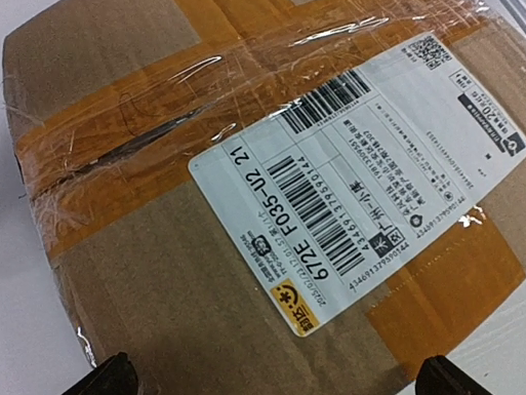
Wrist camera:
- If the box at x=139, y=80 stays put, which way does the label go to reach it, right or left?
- left
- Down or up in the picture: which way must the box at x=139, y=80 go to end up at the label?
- down
